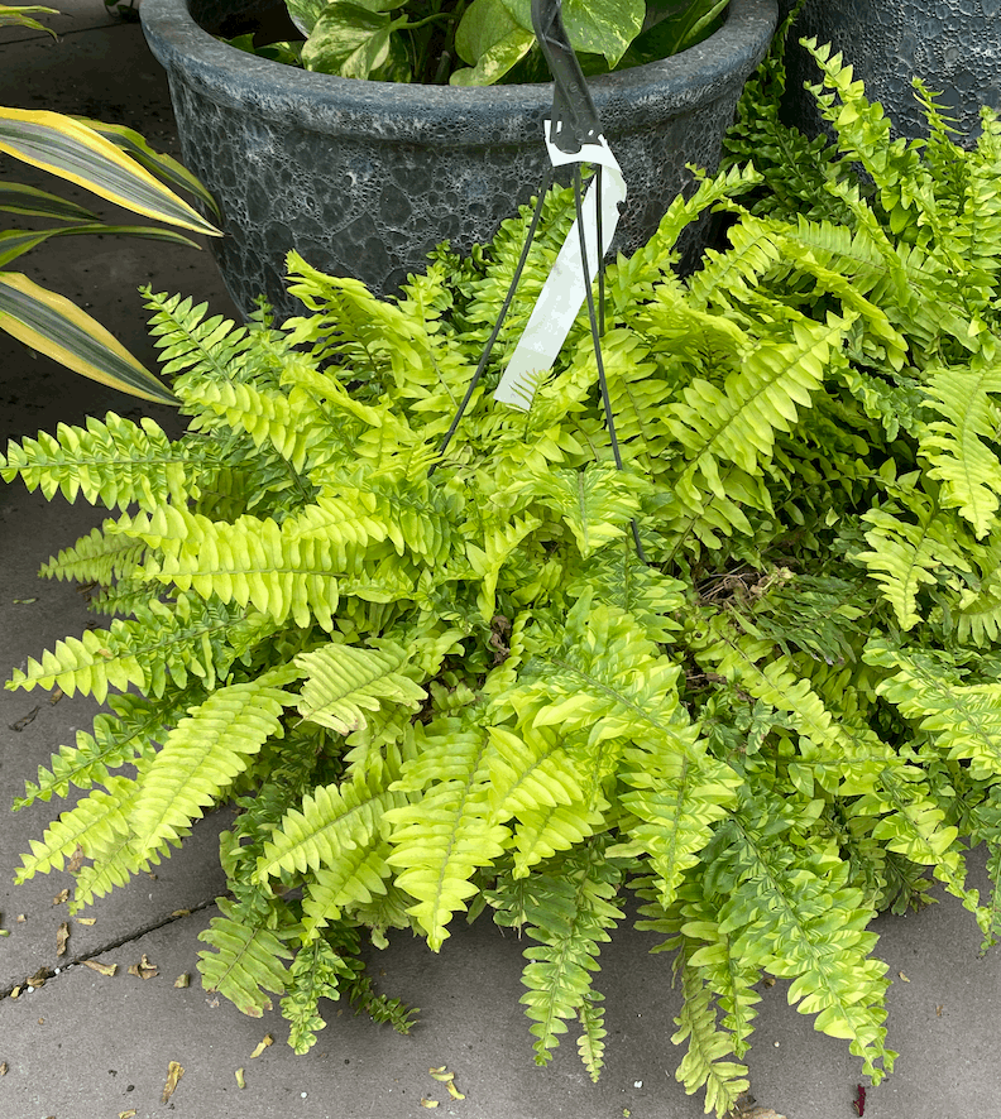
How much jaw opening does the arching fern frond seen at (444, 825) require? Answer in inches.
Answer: About 2.8 inches.
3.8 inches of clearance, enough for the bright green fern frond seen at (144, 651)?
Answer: yes
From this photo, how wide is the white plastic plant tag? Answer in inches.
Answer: About 0.9 inches, judging by the image.
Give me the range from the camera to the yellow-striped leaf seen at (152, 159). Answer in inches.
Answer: Approximately 47.1 inches.
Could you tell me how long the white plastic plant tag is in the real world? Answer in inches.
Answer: Looks like 7.1 inches.
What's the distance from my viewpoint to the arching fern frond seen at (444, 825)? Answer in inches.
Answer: Around 34.8 inches.
